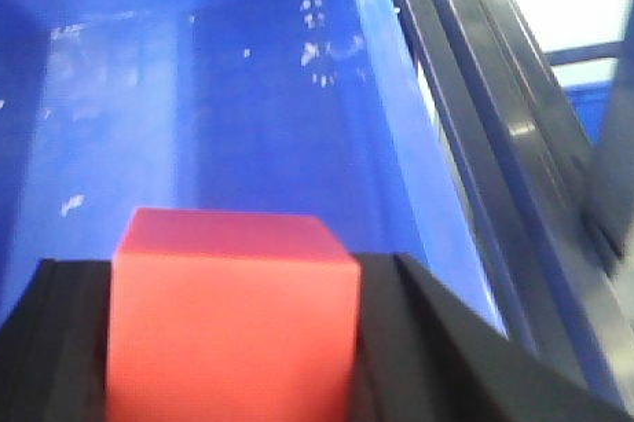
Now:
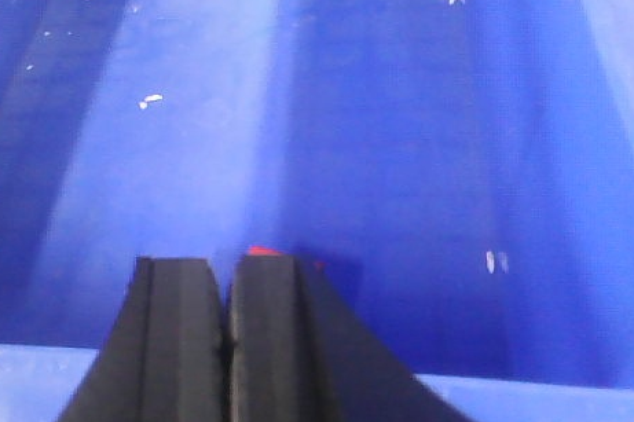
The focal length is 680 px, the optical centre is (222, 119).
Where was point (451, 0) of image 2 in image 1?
[323, 82]
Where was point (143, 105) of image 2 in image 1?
[65, 212]
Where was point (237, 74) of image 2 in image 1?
[148, 170]
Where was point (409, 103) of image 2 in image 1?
[297, 183]
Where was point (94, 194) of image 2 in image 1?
hidden
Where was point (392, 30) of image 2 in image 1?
[277, 115]
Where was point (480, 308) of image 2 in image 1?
hidden
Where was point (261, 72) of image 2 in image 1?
[169, 165]
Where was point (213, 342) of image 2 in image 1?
moved
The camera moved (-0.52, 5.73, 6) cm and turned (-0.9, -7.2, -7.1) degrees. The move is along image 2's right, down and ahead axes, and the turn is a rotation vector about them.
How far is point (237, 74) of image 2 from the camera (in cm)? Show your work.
Same point in image 1: (148, 170)
Lens distortion: small
With the camera's turn undone = (148, 170) rotated by (0.9, 7.2, 7.1) degrees = (229, 155)
Parallax in y = 155 - 74 = 81 px
Pixels from centre = 155 - 119 = 36 px
Depth = (focal length * move down - pixels from centre * move ahead) / parallax = (680 * 5.73 - 36 * 6) / 81 = (3896.4 - 216) / 81 = 3680.4 / 81 = 45.4 cm
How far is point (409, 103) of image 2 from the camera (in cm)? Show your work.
Same point in image 1: (297, 183)
Lens distortion: small
With the camera's turn undone = (297, 183) rotated by (0.9, 7.2, 7.1) degrees = (377, 188)
Parallax in y = 188 - 103 = 85 px
Pixels from centre = 188 - 119 = 69 px
Depth = (focal length * move down - pixels from centre * move ahead) / parallax = (680 * 5.73 - 69 * 6) / 85 = (3896.4 - 414) / 85 = 3482.4 / 85 = 41.0 cm
